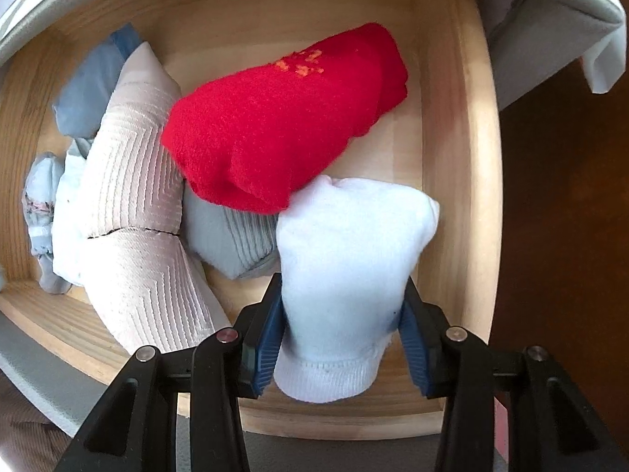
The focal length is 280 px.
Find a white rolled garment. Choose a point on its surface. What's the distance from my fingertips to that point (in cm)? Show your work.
Where the fingertips would meet: at (340, 287), depth ~ 12.9 cm
White rolled garment: at (351, 264), depth ~ 9.6 cm
Forward = object depth - fingertip depth = 9.6 - 12.9 = -3.3 cm
Right of the fingertips ~ 0.4 cm
Down from the fingertips ~ -1.8 cm
Straight-line distance = sqrt(forward**2 + right**2 + down**2) = sqrt((-3.3)**2 + 0.4**2 + (-1.8)**2) = 3.8 cm
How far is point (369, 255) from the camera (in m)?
0.096
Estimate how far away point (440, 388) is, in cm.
6.4
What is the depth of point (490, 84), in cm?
11.0
